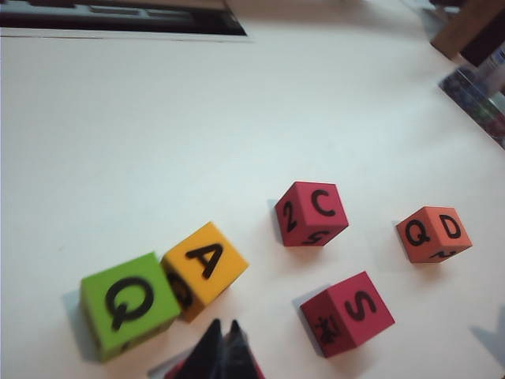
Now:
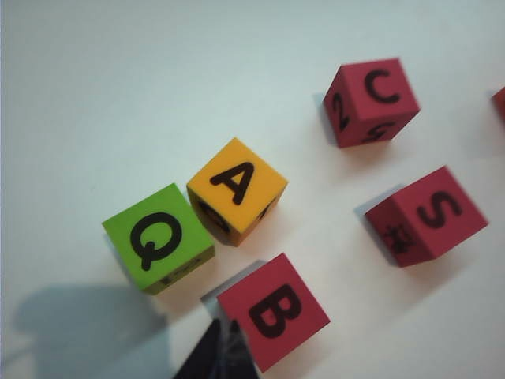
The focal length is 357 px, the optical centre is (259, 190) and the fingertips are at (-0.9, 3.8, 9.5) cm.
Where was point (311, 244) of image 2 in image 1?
[255, 327]
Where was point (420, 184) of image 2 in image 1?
[348, 283]
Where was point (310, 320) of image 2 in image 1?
out of view
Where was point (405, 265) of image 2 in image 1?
[330, 356]
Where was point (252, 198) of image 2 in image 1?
[218, 275]
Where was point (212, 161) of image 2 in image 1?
[189, 238]
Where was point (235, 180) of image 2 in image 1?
[206, 257]
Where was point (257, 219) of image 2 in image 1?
[216, 297]
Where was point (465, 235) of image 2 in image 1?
[379, 329]
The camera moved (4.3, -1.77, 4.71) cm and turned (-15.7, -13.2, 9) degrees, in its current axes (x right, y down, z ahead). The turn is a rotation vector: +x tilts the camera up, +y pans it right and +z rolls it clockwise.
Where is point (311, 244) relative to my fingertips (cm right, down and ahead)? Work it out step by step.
Same point in image 1: (255, 327)
Lens distortion: small
With the camera's turn undone = (255, 327) rotated by (15.7, 13.2, -9) degrees = (350, 218)
Disparity in x = 350 − 311 = 39 px
Pixels from centre = 350 − 259 = 91 px
Depth = (focal length × move right − pixels from centre × move ahead) ÷ disparity = (357 × 4.3 − 91 × 4.71) ÷ 39 = (1535.1 − 428.61) ÷ 39 = 1106.49 ÷ 39 = 28.4 cm
Right of the camera = (x − centre x) × depth ÷ focal length = (311 − 259) × 28.4 ÷ 357 = 4.1 cm
Down from the camera = (y − centre y) × depth ÷ focal length = (244 − 190) × 28.4 ÷ 357 = 4.3 cm
From the fingertips = (right, down, depth) − fingertips = (4.1, 4.3, 28.4) − (-0.9, 3.8, 9.5) = (5.0, 0.5, 18.9) cm
Is that point where the fingertips would close? no
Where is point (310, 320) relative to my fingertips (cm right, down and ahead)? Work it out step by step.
Same point in image 1: out of view, so can't triangulate
Depth by eye ≈ 21.6 cm
Right of the camera = (x − centre x) × depth ÷ focal length = (310 − 259) × 21.6 ÷ 357 = 3.1 cm
Down from the camera = (y − centre y) × depth ÷ focal length = (320 − 190) × 21.6 ÷ 357 = 7.9 cm
From the fingertips = (right, down, depth) − fingertips = (3.1, 7.9, 21.6) − (-0.9, 3.8, 9.5) = (4.0, 4.1, 12.1) cm
Is that point where the fingertips would close? no
